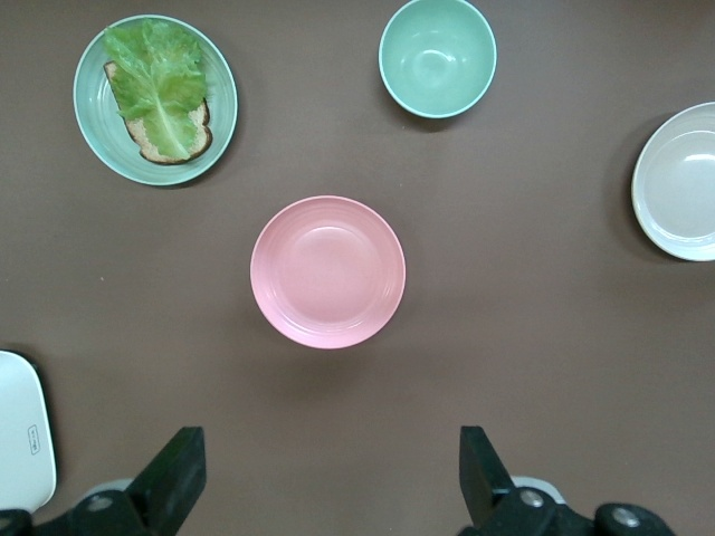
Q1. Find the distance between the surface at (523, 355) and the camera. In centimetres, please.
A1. 59 cm.

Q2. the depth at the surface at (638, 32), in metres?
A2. 0.53 m.

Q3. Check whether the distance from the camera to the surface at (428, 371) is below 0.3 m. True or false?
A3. False.

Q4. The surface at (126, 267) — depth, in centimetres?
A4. 58 cm.

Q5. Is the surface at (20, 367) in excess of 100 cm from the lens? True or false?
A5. False.

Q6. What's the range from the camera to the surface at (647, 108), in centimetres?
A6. 54 cm.

